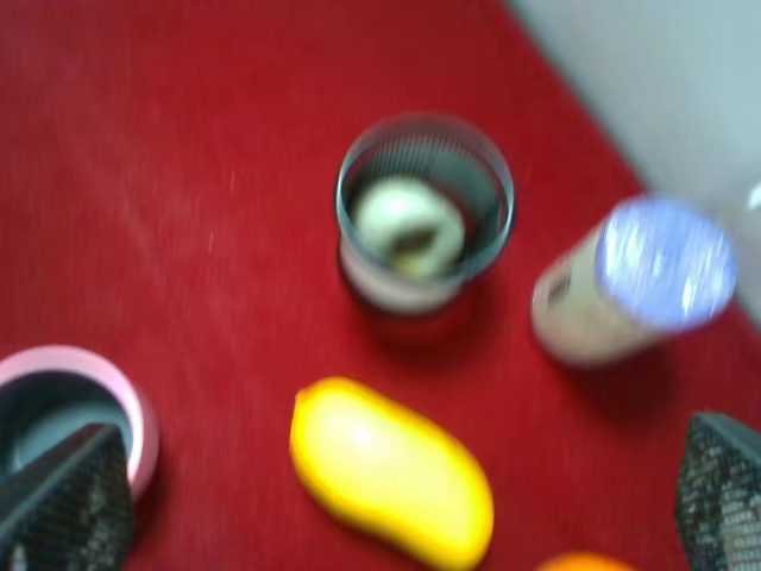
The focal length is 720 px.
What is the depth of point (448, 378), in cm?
42.0
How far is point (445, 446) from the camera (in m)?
0.364
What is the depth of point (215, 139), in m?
0.444
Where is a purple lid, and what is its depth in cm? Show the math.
Pixel: (667, 267)
Endpoints: (602, 234), (731, 298)
Apparent size = sqrt((731 - 602)^2 + (298 - 234)^2) = 144 px
Actual size ≈ 6.4 cm
Depth = focal length * actual size / apparent size = 720 * 6.4 / 144 = 32.0 cm
